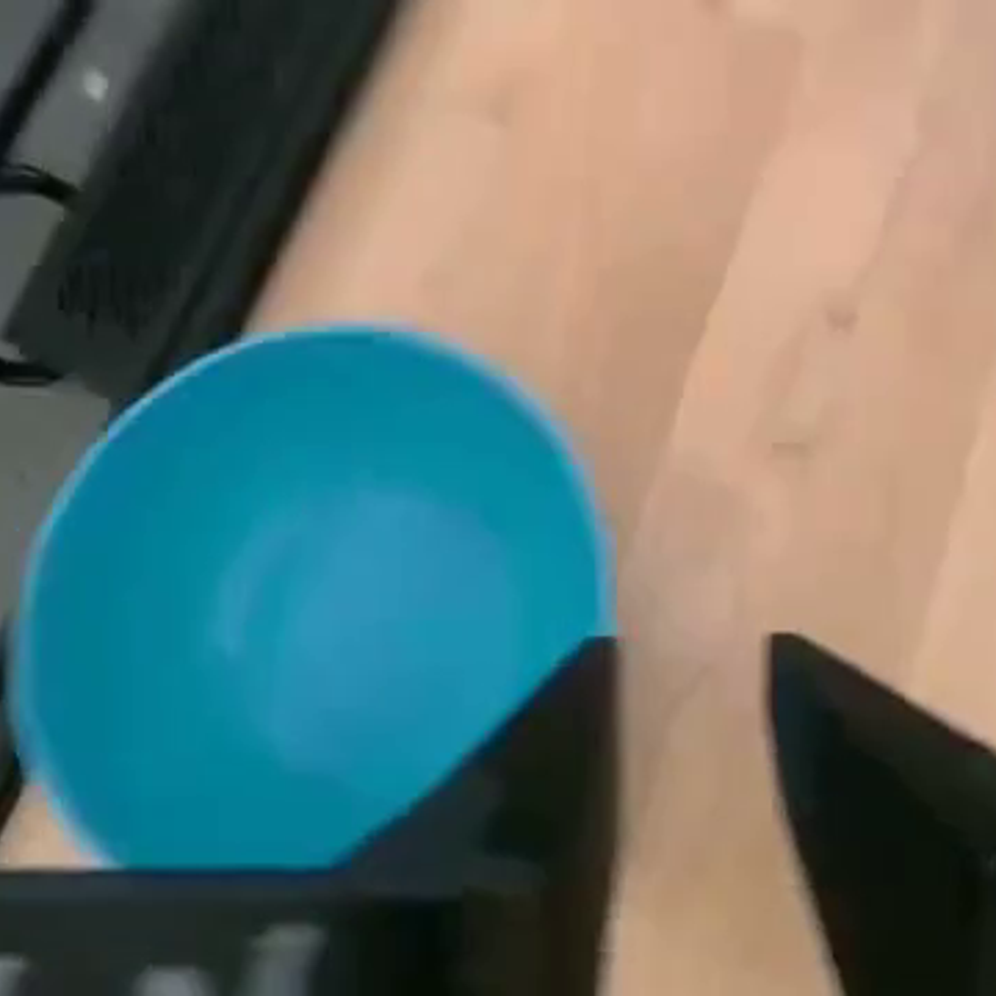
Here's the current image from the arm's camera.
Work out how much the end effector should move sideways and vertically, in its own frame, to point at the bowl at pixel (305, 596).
Move 10.0 cm left and 6.2 cm down.
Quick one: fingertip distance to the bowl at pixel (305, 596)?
The fingertips are 18.9 cm from the bowl.
